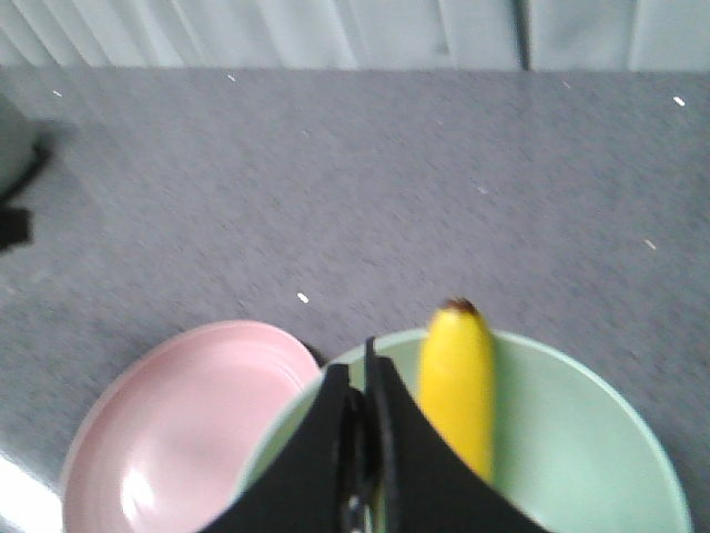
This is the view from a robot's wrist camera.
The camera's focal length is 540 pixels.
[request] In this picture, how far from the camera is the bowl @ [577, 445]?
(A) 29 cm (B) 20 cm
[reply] A
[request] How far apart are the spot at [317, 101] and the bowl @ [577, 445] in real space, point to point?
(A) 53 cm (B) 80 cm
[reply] A
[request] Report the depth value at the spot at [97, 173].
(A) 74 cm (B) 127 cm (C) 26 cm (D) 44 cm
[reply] A
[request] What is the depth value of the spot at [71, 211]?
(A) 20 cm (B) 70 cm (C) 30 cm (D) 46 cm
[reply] B
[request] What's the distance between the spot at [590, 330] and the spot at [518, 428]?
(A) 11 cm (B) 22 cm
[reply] A
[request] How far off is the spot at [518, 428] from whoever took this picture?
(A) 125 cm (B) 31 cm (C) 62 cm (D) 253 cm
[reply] B
